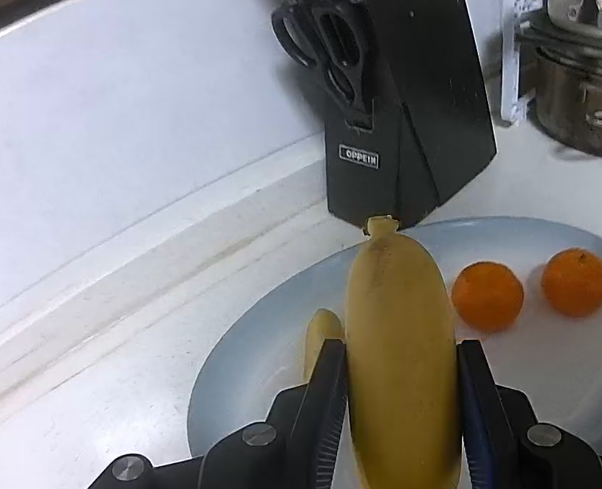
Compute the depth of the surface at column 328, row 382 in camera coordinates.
9.8 cm

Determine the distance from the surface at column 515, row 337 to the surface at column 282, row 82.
28.1 cm

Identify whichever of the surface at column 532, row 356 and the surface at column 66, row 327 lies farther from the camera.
the surface at column 66, row 327

